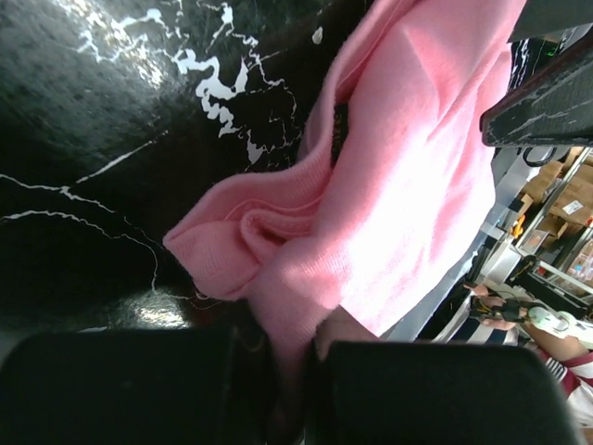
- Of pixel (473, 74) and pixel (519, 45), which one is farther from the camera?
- That's pixel (519, 45).
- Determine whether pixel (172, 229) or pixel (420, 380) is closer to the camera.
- Pixel (420, 380) is nearer the lens.
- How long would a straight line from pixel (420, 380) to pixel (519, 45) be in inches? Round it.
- I'd say 12 inches.
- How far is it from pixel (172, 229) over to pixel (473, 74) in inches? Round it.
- Somewhere around 4 inches.
